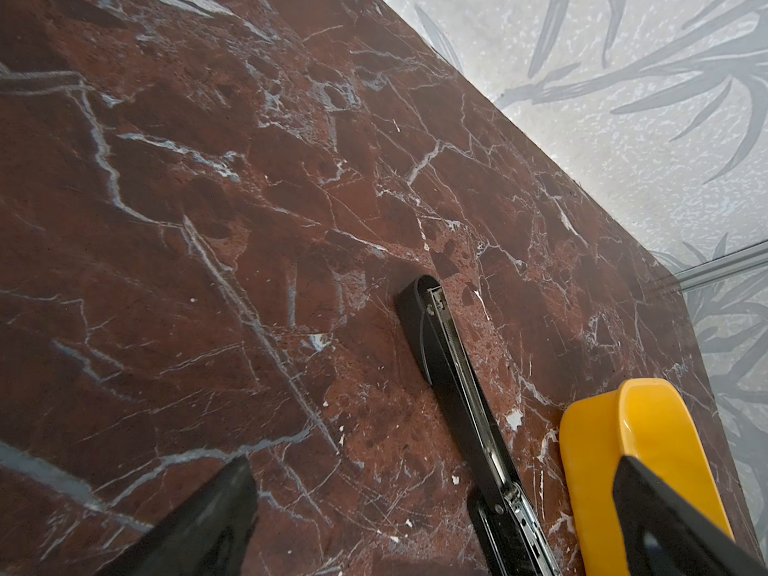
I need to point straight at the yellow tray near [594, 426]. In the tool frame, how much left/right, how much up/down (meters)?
0.132 m right, then 0.147 m down
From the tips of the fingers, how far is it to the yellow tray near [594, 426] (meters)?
about 0.245 m
